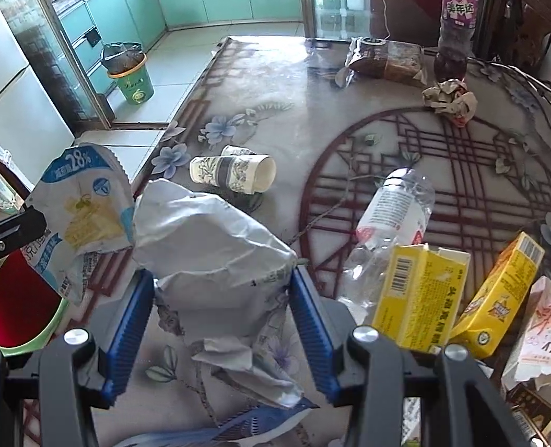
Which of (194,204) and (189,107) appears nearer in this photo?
(194,204)

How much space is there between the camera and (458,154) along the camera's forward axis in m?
0.40

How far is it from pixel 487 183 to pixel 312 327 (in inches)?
15.62

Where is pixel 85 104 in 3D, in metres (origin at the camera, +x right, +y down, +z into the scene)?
(-1.124, -0.709, 1.581)

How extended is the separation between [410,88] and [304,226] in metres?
0.33

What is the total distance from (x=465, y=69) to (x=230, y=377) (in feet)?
1.93

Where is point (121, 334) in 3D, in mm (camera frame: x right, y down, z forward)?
(-42, 33, 80)

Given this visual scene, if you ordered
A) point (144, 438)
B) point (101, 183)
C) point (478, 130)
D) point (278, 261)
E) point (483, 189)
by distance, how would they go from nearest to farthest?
1. point (278, 261)
2. point (101, 183)
3. point (144, 438)
4. point (483, 189)
5. point (478, 130)

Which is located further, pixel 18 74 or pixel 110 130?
pixel 110 130

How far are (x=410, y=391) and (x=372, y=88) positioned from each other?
50.7cm

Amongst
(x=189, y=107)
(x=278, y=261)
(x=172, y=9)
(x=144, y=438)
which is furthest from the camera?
(x=172, y=9)

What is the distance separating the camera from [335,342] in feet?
0.27

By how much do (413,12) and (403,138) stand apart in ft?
2.53

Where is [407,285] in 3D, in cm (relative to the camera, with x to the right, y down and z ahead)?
(11.6, 5.5, 26.0)

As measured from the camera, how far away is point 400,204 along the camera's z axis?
29.5 cm

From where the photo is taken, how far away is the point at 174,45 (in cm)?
224.3

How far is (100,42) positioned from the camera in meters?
1.66

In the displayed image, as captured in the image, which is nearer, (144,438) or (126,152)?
(144,438)

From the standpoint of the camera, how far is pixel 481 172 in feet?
1.24

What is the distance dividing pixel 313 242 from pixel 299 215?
0.127 feet

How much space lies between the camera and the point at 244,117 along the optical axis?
47.0 centimetres

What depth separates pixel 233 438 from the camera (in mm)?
242

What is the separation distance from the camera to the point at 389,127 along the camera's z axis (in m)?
0.43
